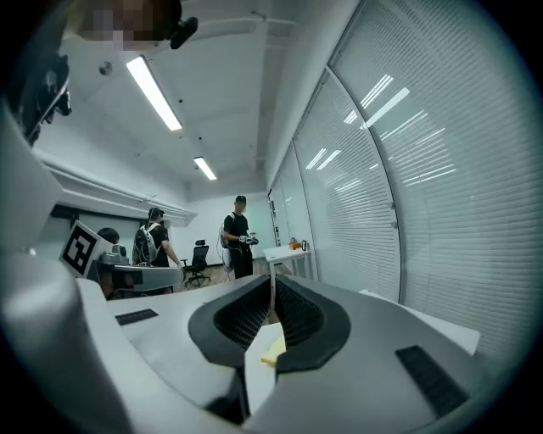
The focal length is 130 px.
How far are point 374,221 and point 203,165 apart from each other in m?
3.309

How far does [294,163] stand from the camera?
70.27 inches

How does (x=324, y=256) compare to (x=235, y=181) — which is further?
(x=235, y=181)

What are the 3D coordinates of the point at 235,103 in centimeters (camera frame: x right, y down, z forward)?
(-67.4, -198.2, 182.0)

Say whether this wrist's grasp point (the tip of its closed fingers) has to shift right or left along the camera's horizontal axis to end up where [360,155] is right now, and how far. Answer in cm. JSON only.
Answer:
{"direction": "right", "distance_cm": 57.6}

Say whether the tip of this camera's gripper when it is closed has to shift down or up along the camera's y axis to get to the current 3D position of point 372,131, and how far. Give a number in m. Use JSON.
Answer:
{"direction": "up", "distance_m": 0.544}

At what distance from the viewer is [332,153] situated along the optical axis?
97.7cm

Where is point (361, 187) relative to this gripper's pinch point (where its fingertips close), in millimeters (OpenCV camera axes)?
(601, -236, 649)

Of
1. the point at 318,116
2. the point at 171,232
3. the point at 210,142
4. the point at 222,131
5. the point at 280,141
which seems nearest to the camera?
the point at 318,116

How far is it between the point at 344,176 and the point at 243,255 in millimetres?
1686

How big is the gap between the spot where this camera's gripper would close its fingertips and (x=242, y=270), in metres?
1.990

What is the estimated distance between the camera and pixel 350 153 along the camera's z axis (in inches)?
30.67

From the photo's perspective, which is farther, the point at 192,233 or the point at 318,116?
the point at 192,233

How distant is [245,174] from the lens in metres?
4.737

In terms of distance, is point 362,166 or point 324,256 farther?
point 324,256

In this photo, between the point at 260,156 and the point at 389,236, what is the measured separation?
4020 millimetres

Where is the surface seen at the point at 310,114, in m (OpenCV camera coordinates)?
(0.398, -1.071, 1.129)

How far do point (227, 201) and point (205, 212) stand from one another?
939 millimetres

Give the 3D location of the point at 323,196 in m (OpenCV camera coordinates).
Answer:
(0.504, -0.187, 1.231)

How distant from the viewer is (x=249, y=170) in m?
4.721

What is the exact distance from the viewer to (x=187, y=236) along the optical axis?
4255 millimetres

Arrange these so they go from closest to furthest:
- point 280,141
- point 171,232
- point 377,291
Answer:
point 377,291 < point 280,141 < point 171,232

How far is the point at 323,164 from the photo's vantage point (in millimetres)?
1130

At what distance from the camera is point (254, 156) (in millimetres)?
3762

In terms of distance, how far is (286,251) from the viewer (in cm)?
199.6

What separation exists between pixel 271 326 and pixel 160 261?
1759 mm

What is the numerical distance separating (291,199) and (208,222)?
3.561 metres
